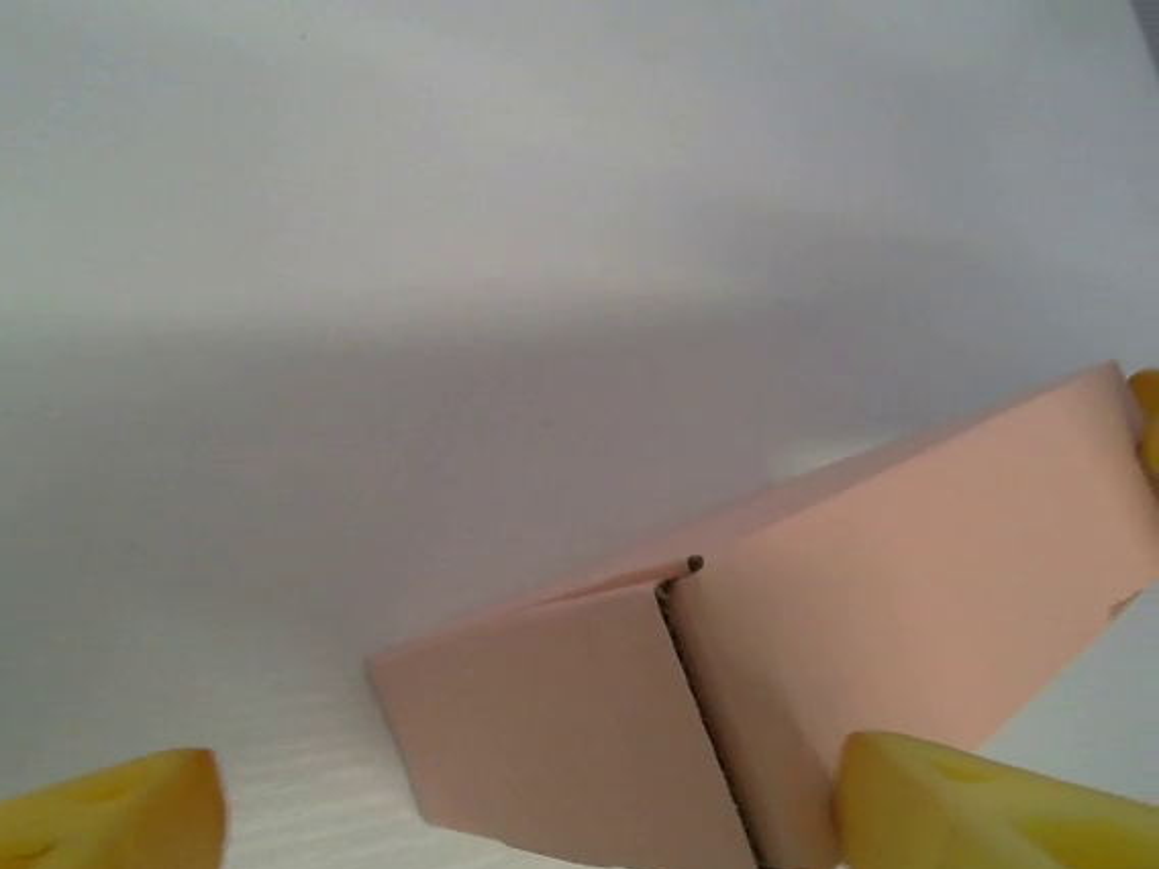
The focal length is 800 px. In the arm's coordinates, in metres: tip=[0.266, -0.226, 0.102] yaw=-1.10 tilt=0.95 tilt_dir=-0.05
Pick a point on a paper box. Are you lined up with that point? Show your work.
Paper box: pixel (649, 714)
Going straight down, the gripper lands at: (276, 773)
Error right in the picture ≈ 0.020 m
Error up in the picture ≈ 0.009 m
Picture right, in the arm's axes = (cos(yaw), sin(yaw)) = (cos(-1.10), sin(-1.10)) = (0.454, -0.891)
Picture up, in the arm's axes = (-sin(yaw), cos(yaw)) = (0.891, 0.454)
Move = error right × picture right + error up × picture up = 0.020 × (0.454, -0.891) + 0.009 × (0.891, 0.454) = (0.017, -0.014) m
Target = tip + move = (0.266, -0.226) + (0.017, -0.014) = (0.283, -0.240) m
Length of the move = √(0.017² + (-0.014)²) = 0.022 m
Lined up (within 0.02 m)? 0.022 ≥ 0.02, so no
